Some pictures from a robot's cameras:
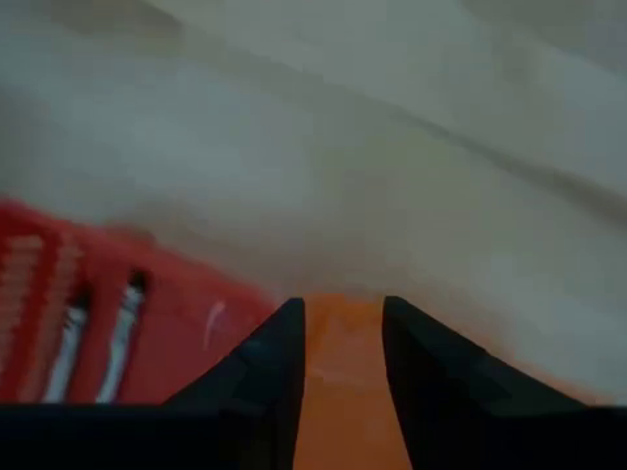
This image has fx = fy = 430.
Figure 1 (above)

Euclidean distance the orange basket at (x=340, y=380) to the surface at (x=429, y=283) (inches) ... 2
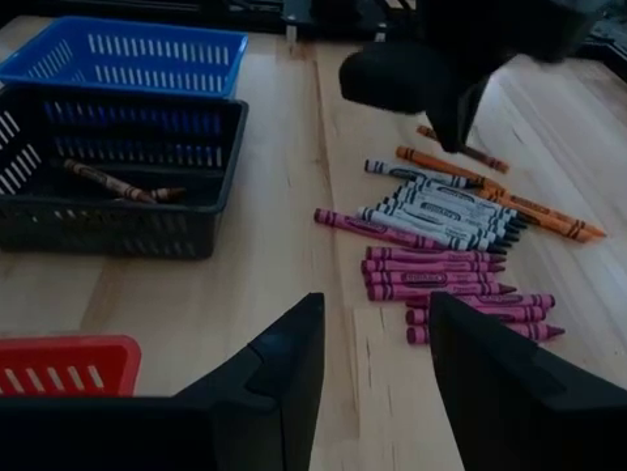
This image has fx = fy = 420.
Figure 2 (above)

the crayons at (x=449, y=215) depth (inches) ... 11
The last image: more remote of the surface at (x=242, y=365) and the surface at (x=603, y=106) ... surface at (x=603, y=106)
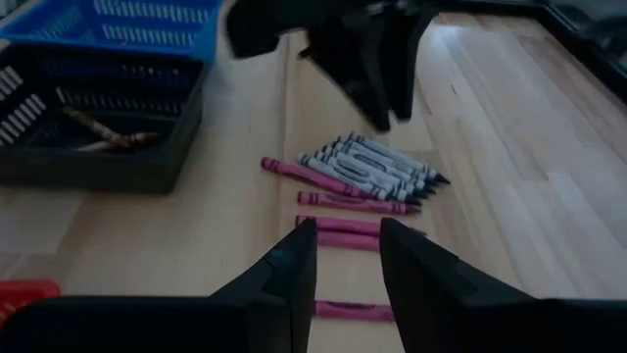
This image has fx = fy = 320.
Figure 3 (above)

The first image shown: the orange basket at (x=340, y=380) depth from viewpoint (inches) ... 8
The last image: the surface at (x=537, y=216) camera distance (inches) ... 10
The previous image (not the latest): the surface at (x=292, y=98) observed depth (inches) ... 16
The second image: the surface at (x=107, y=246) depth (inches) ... 10
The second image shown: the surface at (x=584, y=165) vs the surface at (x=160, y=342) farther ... surface at (x=584, y=165)
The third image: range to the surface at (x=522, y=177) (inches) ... 11
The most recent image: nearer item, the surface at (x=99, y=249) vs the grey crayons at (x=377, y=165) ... surface at (x=99, y=249)
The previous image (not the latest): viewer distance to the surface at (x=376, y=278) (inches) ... 10
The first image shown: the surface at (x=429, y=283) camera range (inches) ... 7
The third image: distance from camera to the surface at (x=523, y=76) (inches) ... 15
